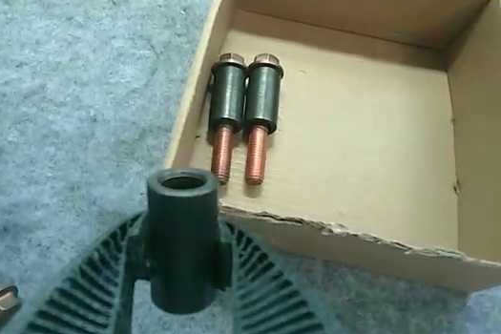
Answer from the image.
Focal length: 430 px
[request] Estimate the real-world distance between the cardboard box at pixel column 348, row 245 and the black sleeve at pixel column 183, row 203. Round it.
[reply] 4 in.
[request] Before the grasp: does the black sleeve fit within a 0.36 in grip aperture? (Y/N)
[reply] N.
